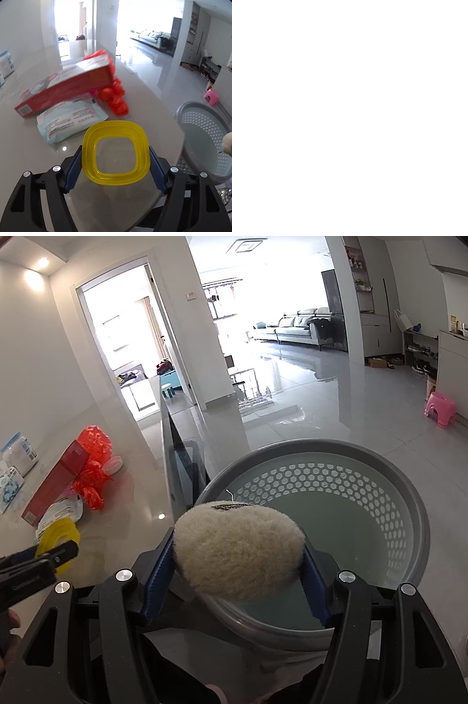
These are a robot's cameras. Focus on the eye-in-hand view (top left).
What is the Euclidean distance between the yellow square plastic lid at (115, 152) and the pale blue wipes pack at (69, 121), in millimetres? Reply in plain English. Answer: The distance of the yellow square plastic lid at (115, 152) from the pale blue wipes pack at (69, 121) is about 84 mm.
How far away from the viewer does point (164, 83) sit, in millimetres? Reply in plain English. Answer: Point (164, 83) appears at a camera distance of 1813 mm.
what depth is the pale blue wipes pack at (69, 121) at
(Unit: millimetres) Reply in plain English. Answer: The pale blue wipes pack at (69, 121) has a depth from the camera of 155 mm.
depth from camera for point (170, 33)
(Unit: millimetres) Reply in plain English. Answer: The estimated depth of point (170, 33) from the camera is 2994 mm.
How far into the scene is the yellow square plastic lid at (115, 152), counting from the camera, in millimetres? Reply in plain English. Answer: The yellow square plastic lid at (115, 152) is at a depth of 151 mm.
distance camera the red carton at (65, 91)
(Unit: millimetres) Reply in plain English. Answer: The distance from the camera to the red carton at (65, 91) is 161 mm.
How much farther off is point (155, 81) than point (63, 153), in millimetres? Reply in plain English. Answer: The depth of point (155, 81) exceeds that of point (63, 153) by 1665 mm.
